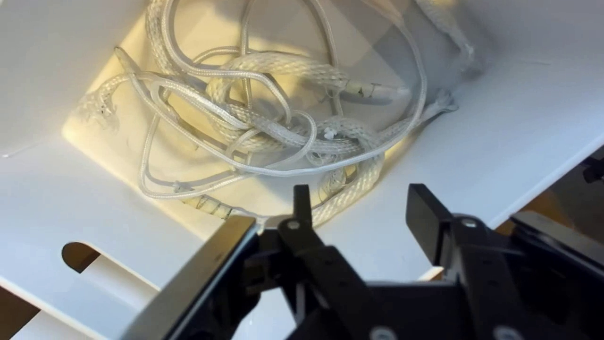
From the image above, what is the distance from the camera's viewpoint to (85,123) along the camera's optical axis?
33.6 centimetres

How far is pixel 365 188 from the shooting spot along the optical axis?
0.355m

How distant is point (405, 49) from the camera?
331mm

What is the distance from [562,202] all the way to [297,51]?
404 millimetres

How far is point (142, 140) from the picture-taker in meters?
0.347

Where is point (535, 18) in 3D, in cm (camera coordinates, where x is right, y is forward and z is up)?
(17.3, 25.6, 11.3)

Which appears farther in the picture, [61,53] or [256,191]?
[256,191]

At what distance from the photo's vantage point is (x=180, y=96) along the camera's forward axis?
0.324 meters

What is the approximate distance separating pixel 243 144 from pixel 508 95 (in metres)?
0.240

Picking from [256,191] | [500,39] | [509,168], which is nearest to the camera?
[509,168]

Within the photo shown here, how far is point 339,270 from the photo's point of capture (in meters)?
0.093

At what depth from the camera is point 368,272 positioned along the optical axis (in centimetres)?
27.4

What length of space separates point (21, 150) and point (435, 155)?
1.167 ft

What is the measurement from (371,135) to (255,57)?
0.443 feet

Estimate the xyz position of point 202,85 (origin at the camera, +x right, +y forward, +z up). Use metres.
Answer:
(-0.095, 0.329, 0.081)

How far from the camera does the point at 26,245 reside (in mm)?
243

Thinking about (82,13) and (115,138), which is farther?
(115,138)

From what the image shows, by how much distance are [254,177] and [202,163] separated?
5.6cm

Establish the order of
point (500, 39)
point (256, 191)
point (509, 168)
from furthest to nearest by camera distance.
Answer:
1. point (256, 191)
2. point (500, 39)
3. point (509, 168)

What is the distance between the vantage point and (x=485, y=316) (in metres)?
0.075

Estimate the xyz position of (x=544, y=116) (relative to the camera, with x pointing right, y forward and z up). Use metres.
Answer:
(0.169, 0.240, 0.037)

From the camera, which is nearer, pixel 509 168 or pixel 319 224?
pixel 509 168

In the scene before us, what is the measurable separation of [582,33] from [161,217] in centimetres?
39.0
